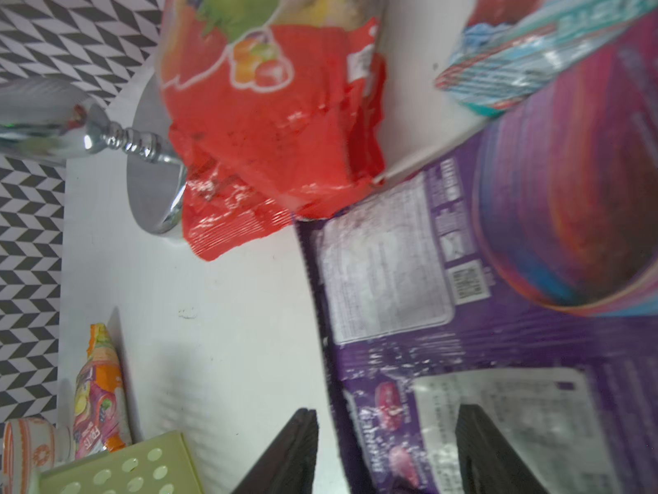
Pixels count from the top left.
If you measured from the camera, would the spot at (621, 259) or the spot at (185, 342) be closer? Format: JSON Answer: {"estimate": "spot at (621, 259)"}
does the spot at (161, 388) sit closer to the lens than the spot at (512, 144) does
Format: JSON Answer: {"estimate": false}
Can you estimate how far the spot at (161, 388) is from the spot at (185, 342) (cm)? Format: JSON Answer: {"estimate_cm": 6.5}
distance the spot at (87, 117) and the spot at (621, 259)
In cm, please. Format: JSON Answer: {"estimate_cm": 31.2}
